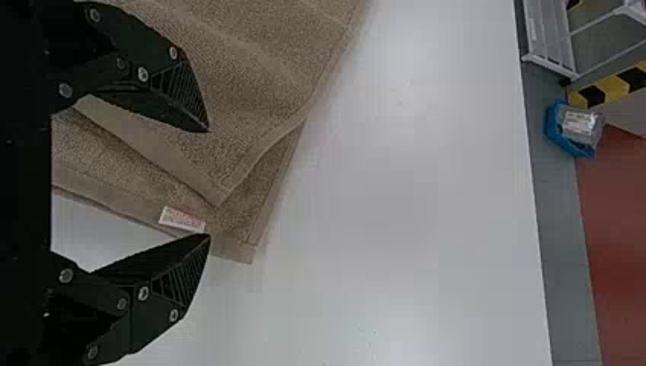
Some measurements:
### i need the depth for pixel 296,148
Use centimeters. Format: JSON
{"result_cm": 28.3}

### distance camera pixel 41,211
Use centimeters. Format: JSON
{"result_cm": 9.7}

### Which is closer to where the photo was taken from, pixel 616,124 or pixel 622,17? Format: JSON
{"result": "pixel 622,17"}

